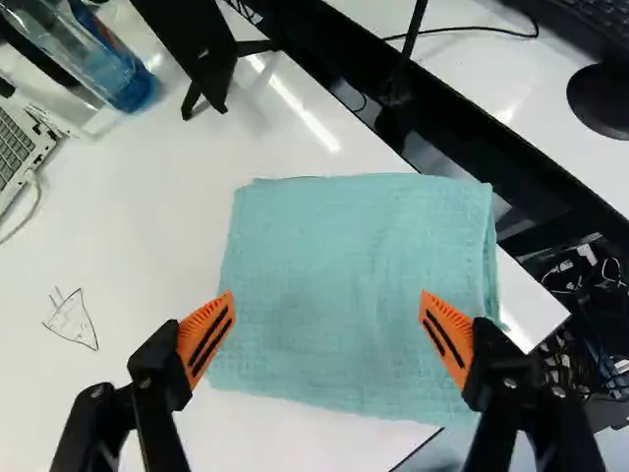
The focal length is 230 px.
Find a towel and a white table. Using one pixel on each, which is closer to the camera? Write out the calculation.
Towel: at (344, 285), depth ≈ 21.0 cm
White table: at (137, 237), depth ≈ 27.3 cm
Compare the depths: 21.0 < 27.3
Closer: towel
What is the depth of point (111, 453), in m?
0.092
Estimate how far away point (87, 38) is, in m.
0.239
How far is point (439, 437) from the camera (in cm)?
18.8
